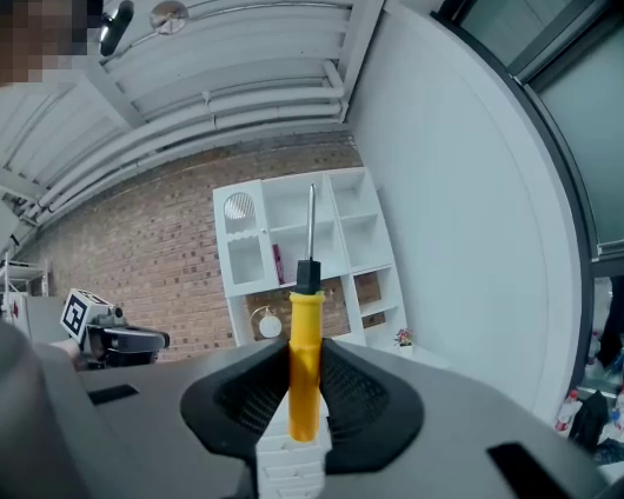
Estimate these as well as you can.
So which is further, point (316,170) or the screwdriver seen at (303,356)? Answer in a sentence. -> Point (316,170) is deeper.
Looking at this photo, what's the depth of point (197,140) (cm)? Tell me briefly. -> 127 cm.
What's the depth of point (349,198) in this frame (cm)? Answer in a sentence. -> I'd estimate 137 cm.
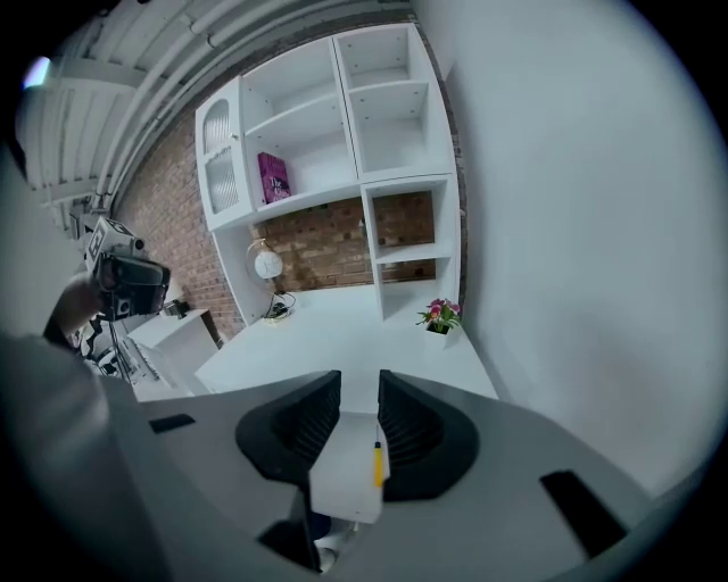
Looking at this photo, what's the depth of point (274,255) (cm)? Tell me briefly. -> 77 cm.
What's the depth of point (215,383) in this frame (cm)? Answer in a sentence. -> I'd estimate 45 cm.
